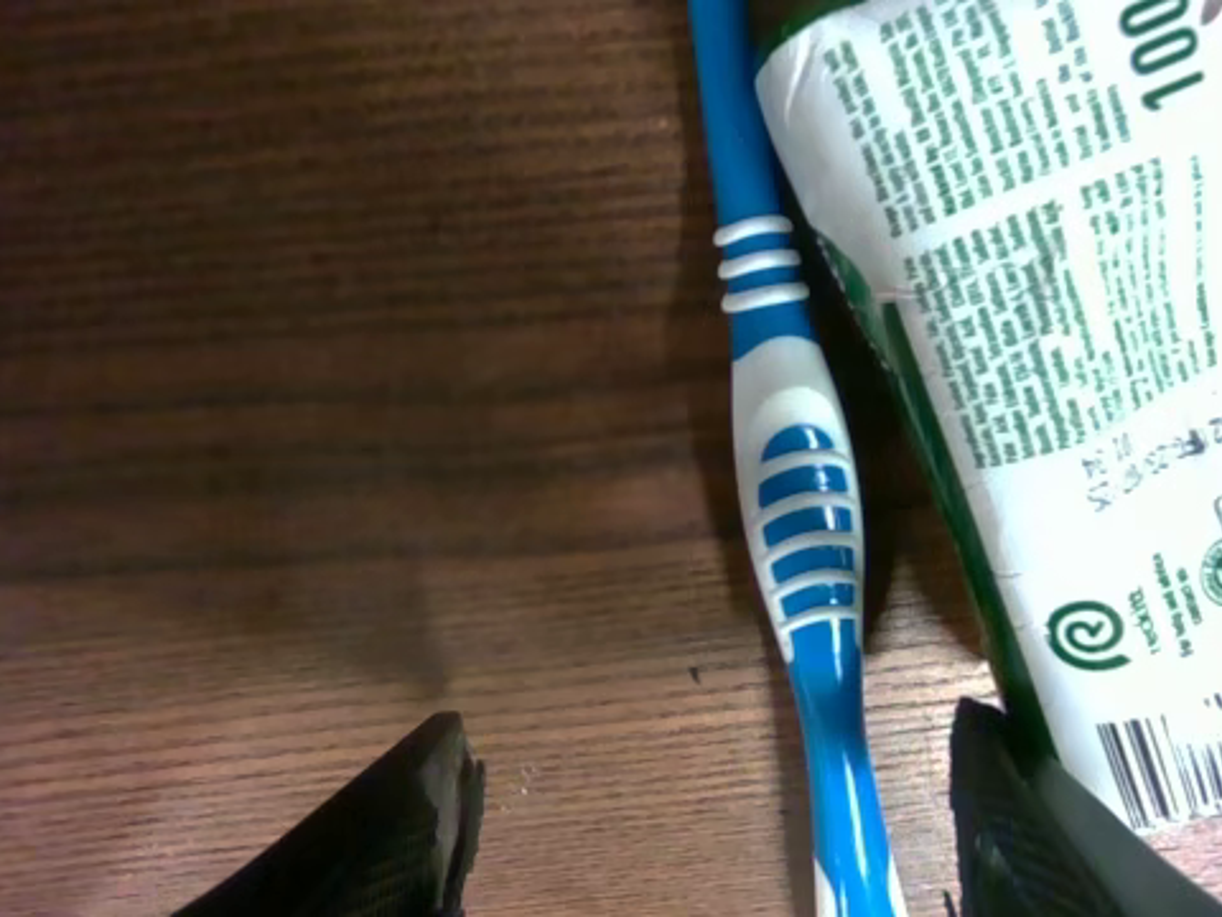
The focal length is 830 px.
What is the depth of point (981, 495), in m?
0.073
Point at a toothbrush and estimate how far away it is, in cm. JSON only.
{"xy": [793, 447], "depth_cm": 8.8}
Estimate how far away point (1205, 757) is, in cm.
7.6
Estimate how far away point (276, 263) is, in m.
0.093
